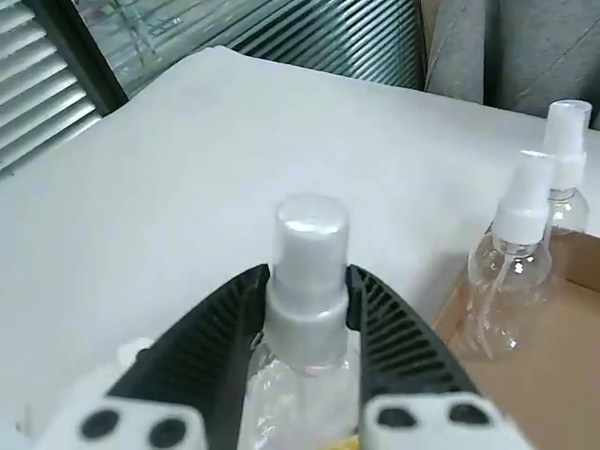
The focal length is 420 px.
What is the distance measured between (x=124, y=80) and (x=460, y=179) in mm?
551

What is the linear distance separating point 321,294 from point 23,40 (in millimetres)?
633

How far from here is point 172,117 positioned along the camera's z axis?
0.620 meters

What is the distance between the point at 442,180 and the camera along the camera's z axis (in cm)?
42.3

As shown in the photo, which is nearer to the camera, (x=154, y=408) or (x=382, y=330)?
(x=154, y=408)

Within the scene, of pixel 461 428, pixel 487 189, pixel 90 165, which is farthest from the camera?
pixel 90 165

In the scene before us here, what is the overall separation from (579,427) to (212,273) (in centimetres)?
30.3

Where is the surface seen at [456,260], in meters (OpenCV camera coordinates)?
(0.123, 0.029, 0.355)

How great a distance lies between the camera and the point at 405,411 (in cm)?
7.6

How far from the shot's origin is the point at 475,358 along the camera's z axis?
0.293 meters

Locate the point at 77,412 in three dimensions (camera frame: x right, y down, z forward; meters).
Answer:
(-0.041, 0.033, 0.074)

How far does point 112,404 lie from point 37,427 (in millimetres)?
329

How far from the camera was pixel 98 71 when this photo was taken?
2.055 ft

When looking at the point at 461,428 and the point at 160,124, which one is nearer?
the point at 461,428

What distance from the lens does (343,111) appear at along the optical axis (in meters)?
0.545

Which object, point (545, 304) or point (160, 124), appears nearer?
point (545, 304)

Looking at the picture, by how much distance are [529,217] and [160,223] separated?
0.371 metres

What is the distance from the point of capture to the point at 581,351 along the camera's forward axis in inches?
11.13

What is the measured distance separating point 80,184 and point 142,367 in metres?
0.534

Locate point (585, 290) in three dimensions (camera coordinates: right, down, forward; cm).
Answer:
(20.0, 4.7, 30.7)

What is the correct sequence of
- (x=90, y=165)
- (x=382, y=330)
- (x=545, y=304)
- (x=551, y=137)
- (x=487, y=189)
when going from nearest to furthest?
(x=382, y=330) → (x=551, y=137) → (x=545, y=304) → (x=487, y=189) → (x=90, y=165)

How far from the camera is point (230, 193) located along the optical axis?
0.476 m

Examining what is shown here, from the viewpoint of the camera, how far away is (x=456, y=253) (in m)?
0.360
